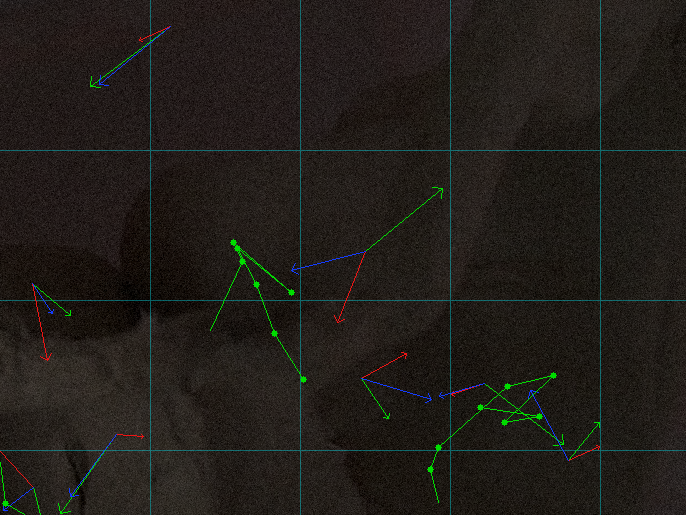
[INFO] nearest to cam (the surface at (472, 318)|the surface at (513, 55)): the surface at (513, 55)
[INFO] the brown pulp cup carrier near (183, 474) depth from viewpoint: 6.2 cm
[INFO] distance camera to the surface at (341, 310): 7.0 cm
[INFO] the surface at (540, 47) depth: 7.4 cm
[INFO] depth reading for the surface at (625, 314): 12.4 cm
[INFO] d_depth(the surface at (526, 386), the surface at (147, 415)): 6.9 cm
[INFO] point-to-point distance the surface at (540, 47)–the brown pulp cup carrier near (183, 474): 4.5 cm
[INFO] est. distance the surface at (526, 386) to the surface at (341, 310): 6.9 cm
